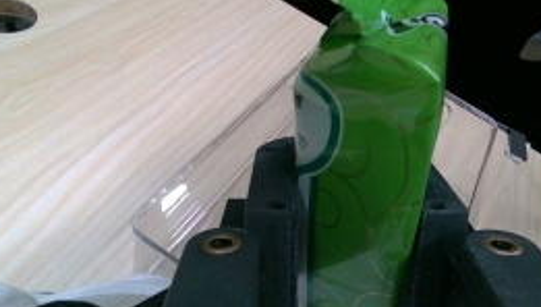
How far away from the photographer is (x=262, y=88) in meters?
0.428

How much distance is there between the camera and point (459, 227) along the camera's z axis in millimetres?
80

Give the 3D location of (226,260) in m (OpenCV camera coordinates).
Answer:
(-0.007, 0.017, 0.072)

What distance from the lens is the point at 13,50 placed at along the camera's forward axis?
14.72 inches

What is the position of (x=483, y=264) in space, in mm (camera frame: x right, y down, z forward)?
(34, 18, 68)

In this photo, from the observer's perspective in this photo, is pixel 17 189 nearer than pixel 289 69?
Yes

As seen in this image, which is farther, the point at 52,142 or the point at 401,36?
the point at 52,142

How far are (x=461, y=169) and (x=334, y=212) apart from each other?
0.392 m

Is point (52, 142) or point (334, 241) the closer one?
point (334, 241)

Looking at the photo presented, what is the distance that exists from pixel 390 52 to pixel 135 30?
0.406m

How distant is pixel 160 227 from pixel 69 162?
0.079 metres

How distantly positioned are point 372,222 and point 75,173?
0.280 m

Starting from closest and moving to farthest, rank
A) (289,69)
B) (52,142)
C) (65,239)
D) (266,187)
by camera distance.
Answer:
(266,187) < (65,239) < (52,142) < (289,69)

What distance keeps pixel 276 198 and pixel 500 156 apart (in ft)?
1.474

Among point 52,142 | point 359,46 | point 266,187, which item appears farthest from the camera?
point 52,142

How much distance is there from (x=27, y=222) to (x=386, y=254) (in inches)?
10.42

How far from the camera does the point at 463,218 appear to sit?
80 millimetres

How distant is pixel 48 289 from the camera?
0.261 m

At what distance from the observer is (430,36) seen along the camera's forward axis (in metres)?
0.068

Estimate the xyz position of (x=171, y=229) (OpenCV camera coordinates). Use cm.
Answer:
(-6.6, 5.1, 30.6)

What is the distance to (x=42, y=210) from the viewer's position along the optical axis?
29.1cm

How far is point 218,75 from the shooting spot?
0.423 meters

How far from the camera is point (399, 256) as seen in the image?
3.18 inches
